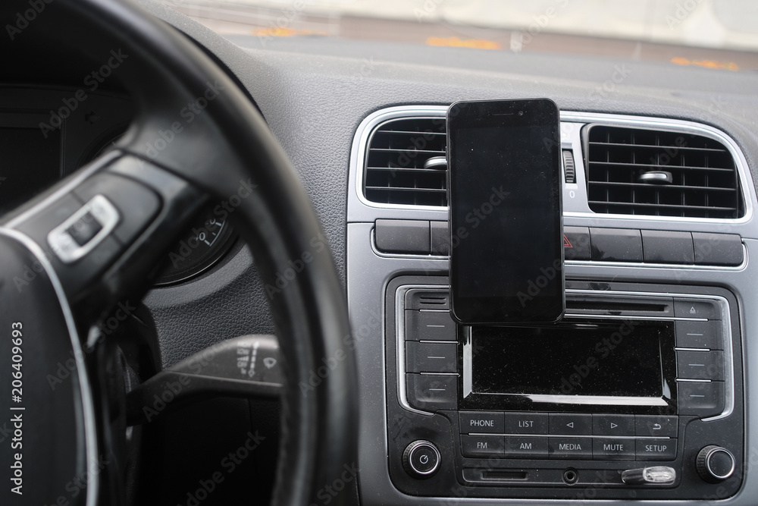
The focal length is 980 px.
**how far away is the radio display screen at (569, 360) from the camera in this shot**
24.2 inches.

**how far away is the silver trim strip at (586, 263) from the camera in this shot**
24.4 inches.

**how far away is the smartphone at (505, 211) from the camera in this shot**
23.2 inches.

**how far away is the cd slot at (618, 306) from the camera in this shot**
24.5 inches.

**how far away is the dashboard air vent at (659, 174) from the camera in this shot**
25.1 inches.

